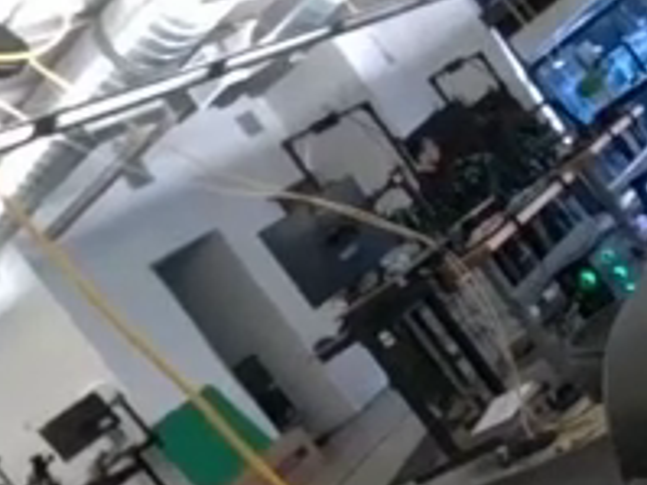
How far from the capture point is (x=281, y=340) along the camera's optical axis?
505.3 centimetres

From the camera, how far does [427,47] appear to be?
4.997m

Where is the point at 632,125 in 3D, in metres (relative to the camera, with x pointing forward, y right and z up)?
(4.774, 1.435, 0.545)

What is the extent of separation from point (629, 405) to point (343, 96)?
4883 millimetres

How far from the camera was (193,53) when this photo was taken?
492.4cm

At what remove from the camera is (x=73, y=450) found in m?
4.945

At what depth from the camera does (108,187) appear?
506.1 centimetres

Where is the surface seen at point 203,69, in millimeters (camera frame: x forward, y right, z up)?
(4907, -499, 751)

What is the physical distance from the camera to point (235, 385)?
504.8 cm

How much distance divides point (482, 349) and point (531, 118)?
3.632ft

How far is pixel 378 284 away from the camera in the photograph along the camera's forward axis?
15.166 ft

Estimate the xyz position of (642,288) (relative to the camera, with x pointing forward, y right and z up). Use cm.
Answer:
(21.5, 6.7, -0.9)

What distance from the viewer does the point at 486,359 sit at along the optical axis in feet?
14.946

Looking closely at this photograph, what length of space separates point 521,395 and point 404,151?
125.1 centimetres

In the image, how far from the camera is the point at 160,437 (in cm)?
504.5
